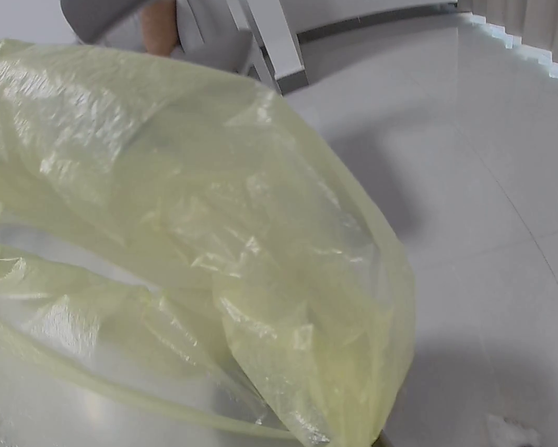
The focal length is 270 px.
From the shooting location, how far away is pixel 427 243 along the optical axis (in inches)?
21.53

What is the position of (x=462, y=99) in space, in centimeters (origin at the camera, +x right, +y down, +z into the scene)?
(62.4, -48.2, 81.5)

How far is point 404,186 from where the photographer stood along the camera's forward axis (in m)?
0.671

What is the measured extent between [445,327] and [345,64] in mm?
1321

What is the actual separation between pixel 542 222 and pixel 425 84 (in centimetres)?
73.7

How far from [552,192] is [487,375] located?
0.512 meters

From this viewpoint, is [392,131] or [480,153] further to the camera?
[392,131]

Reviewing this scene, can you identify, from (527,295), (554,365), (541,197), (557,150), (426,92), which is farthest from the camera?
(426,92)

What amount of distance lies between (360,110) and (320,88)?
12.51 inches

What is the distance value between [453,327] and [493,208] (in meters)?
0.322

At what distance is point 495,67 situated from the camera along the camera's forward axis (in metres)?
0.888

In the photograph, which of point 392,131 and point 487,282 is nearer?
point 487,282

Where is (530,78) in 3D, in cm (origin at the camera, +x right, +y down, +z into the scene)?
(97.1, -67.4, 77.6)

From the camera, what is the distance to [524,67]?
0.838m

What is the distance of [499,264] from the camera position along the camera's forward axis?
44.5 cm

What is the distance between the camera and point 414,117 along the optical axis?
0.835 meters

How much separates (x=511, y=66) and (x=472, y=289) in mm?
1139

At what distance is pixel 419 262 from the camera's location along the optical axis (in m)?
0.529

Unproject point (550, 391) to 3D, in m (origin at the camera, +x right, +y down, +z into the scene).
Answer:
(0.470, 0.280, 0.258)

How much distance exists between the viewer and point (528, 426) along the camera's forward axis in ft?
0.809

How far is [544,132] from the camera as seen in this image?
0.594 meters

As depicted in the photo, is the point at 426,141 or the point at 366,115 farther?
the point at 366,115

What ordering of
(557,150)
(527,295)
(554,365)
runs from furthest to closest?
(557,150), (527,295), (554,365)
